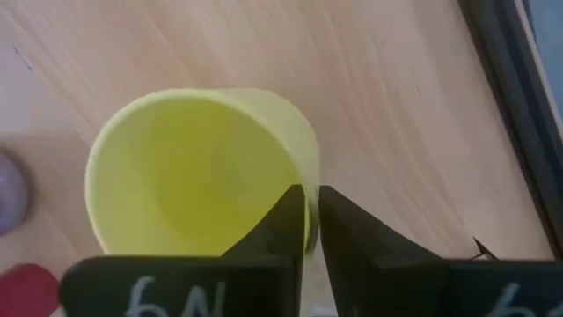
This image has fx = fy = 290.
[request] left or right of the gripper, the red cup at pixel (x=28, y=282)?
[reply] Left
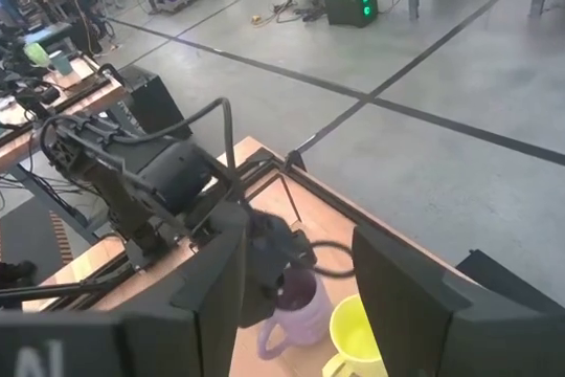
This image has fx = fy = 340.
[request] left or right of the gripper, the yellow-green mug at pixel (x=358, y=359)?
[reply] Right
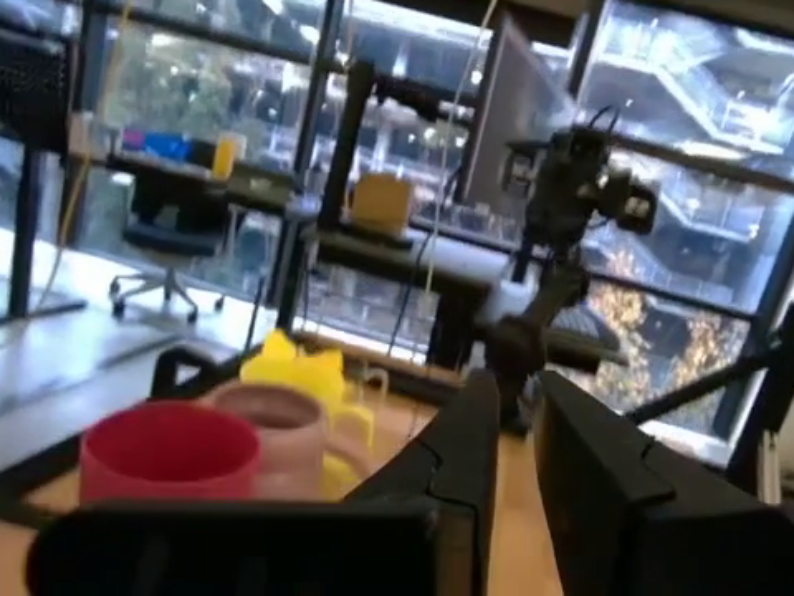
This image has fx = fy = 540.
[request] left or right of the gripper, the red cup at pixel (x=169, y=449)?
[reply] Left
